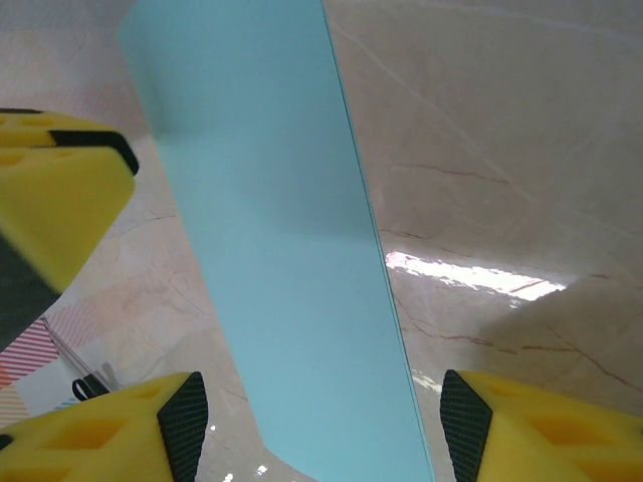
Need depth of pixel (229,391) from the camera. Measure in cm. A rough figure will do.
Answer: Approximately 21 centimetres.
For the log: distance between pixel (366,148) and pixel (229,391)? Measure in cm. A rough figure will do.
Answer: Approximately 17 centimetres.
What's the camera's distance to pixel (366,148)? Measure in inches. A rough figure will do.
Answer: Approximately 4 inches.
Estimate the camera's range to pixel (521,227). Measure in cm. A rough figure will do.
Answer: Approximately 7 centimetres.
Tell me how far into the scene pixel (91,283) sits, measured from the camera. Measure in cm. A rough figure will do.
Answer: Approximately 33 centimetres.
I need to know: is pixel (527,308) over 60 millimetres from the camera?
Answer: Yes.
